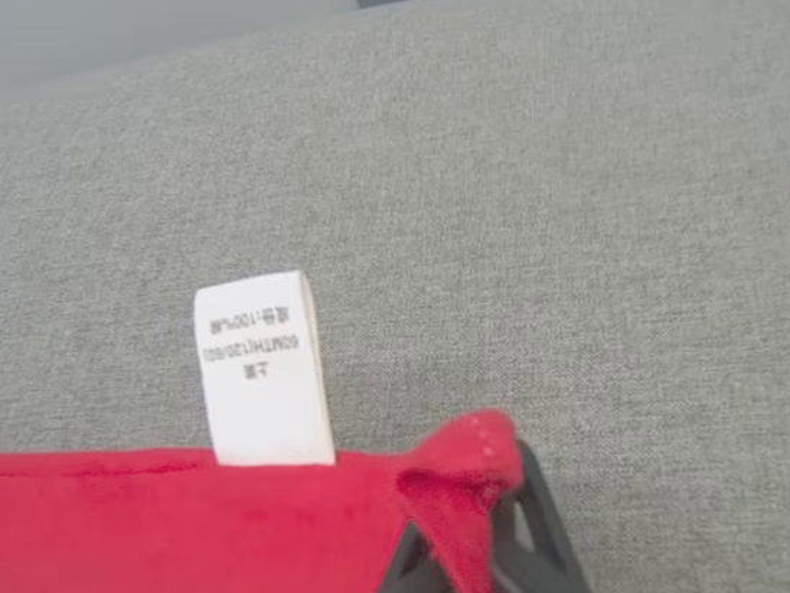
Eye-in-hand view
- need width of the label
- 2.1 cm
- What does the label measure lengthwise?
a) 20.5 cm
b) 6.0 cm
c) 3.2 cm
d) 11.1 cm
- c)
